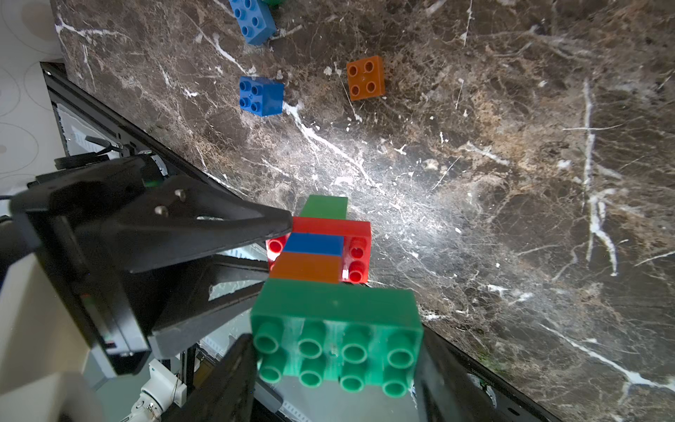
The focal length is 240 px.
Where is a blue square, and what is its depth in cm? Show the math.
Pixel: (303, 242)
Endpoints: (287, 241), (343, 246)
Span in pixels = √((343 - 287)² + (246 - 241)²) = 56 px
Actual span ≈ 3.1 cm
Depth = focal length × actual span / span in pixels = 240 × 3.1 / 56 = 13.3 cm
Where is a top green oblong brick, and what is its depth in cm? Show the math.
Pixel: (322, 207)
Endpoints: (304, 205), (346, 208)
Span in pixels = √((346 - 304)² + (208 - 205)²) = 42 px
Actual span ≈ 3.1 cm
Depth = focal length × actual span / span in pixels = 240 × 3.1 / 42 = 17.7 cm
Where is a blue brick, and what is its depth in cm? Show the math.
Pixel: (261, 93)
Endpoints: (240, 95), (283, 97)
Span in pixels = √((283 - 240)² + (97 - 95)²) = 43 px
Actual span ≈ 4.8 cm
Depth = focal length × actual span / span in pixels = 240 × 4.8 / 43 = 26.8 cm
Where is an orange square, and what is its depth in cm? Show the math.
Pixel: (366, 69)
Endpoints: (347, 80), (383, 75)
Span in pixels = √((383 - 347)² + (80 - 75)²) = 36 px
Actual span ≈ 3.5 cm
Depth = focal length × actual span / span in pixels = 240 × 3.5 / 36 = 23.3 cm
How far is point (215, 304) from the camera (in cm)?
13.4
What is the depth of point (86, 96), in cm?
44.2
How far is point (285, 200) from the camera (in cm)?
35.2
